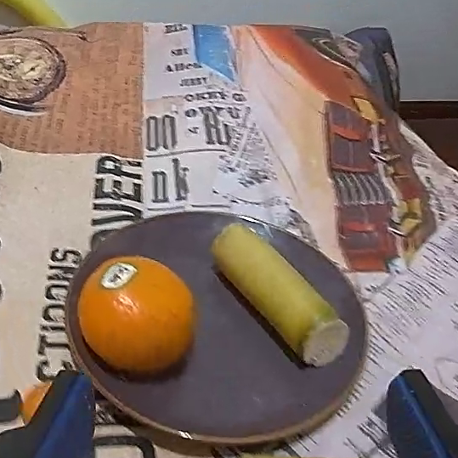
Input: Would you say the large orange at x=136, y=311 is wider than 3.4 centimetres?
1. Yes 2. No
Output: 1
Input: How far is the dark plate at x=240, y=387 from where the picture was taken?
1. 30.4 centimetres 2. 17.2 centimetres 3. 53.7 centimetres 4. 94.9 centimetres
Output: 1
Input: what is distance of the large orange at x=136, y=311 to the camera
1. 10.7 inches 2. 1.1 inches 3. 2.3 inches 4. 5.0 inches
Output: 1
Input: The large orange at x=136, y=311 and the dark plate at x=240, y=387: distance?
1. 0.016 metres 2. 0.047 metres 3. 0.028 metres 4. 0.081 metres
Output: 4
